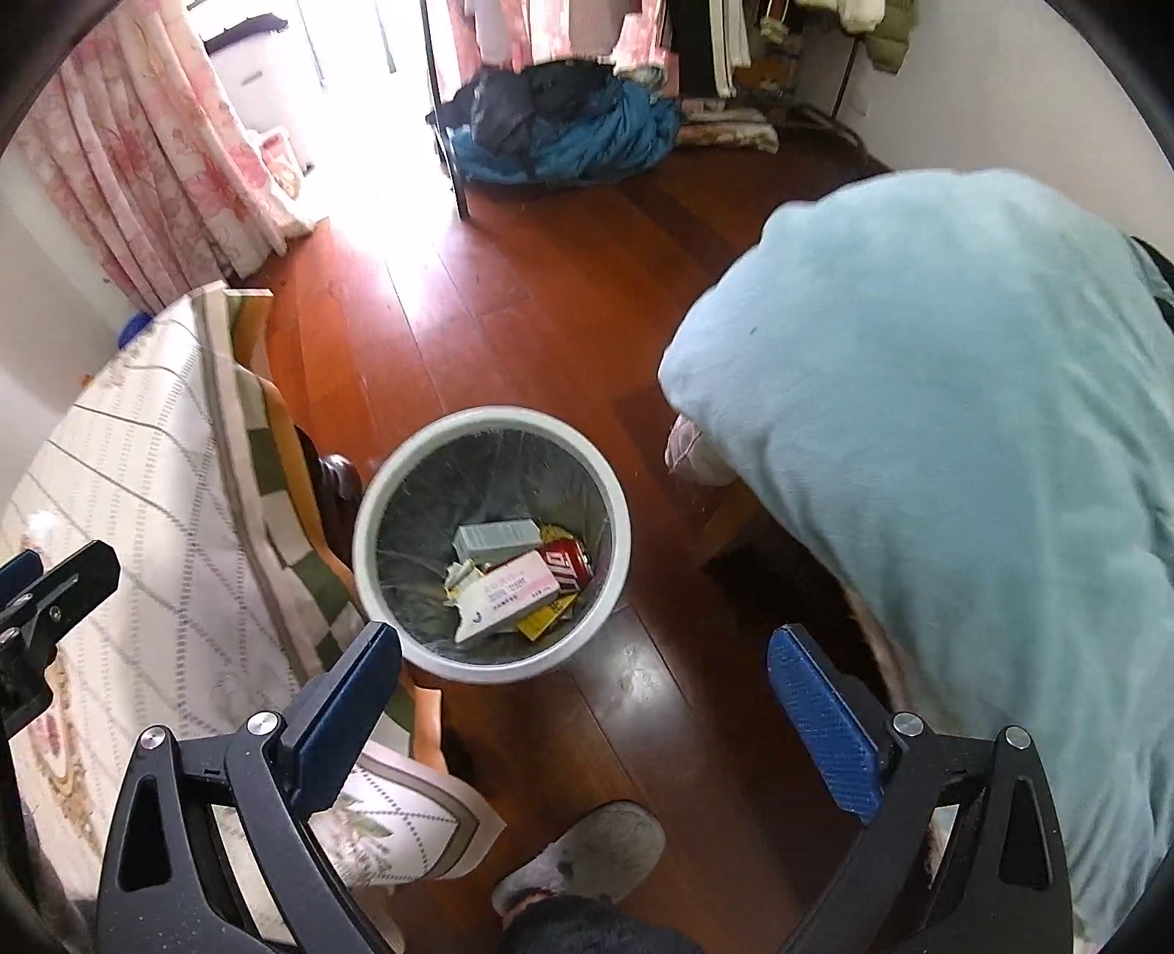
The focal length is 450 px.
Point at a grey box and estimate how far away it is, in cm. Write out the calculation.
Pixel: (496, 540)
Edge pixels: (454, 547), (541, 536)
Size in the image = √((541 − 454)² + (547 − 536)²) = 88 px
Actual size ≈ 11.1 cm
Distance = focal length × actual size / size in the image = 450 × 11.1 / 88 = 56.8 cm
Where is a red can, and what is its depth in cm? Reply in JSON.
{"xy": [569, 562], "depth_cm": 46.4}
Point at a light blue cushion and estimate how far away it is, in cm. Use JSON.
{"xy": [954, 441], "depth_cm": 12.4}
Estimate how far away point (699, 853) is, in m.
0.476
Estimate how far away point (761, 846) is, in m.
0.473
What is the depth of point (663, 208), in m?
0.930
